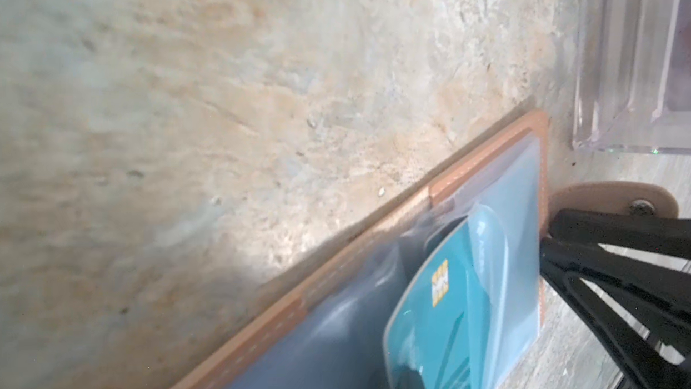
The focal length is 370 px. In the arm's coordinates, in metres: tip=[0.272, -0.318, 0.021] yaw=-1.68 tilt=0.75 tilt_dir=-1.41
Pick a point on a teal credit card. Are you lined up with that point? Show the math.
Teal credit card: pixel (448, 328)
Spot straight below the gripper: (379, 367)
Error right in the image: about 0.026 m
Error up in the image: about -0.001 m
Image right, in the arm's axes = (cos(yaw), sin(yaw)) = (cos(-1.68), sin(-1.68)) = (-0.109, -0.994)
Image up, in the arm's axes = (-sin(yaw), cos(yaw)) = (0.994, -0.109)
Move = error right * image right + error up * image up = 0.026 * (-0.109, -0.994) + (-0.001) * (0.994, -0.109) = (-0.004, -0.026) m
Target = tip + move = (0.272, -0.318) + (-0.004, -0.026) = (0.268, -0.344) m
Length of the move = sqrt((-0.004)^2 + (-0.026)^2) = 0.026 m
Lined up (within 0.02 m)? 0.026 >= 0.02, so no
